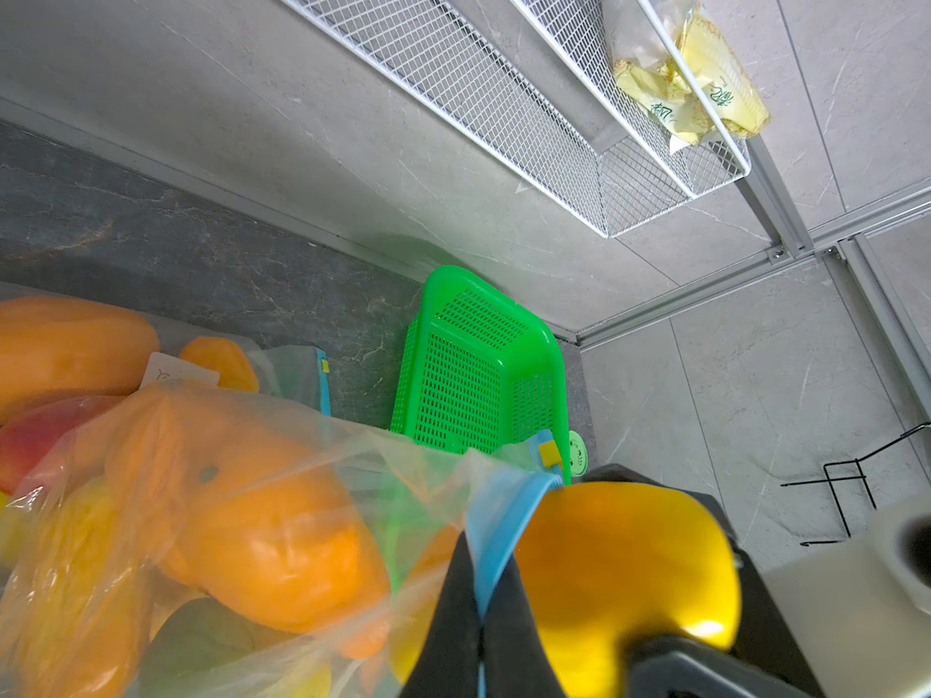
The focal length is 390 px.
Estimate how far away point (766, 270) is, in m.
0.678
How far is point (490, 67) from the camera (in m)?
0.330
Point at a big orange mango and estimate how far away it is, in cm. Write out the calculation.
Location: (38, 330)
Opposite edges: (29, 297), (44, 403)
Span in pixels = √((44 - 29)² + (403 - 297)²) = 107 px
Real span ≈ 7.0 cm
Distance from the camera = focal length · real span / span in pixels = 390 · 7.0 / 107 = 25.5 cm
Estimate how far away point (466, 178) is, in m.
0.475
